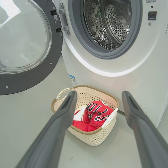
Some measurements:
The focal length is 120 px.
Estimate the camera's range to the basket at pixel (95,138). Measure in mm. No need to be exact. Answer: 397
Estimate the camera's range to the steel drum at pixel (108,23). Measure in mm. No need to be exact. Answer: 412
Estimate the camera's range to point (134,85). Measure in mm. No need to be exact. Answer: 414
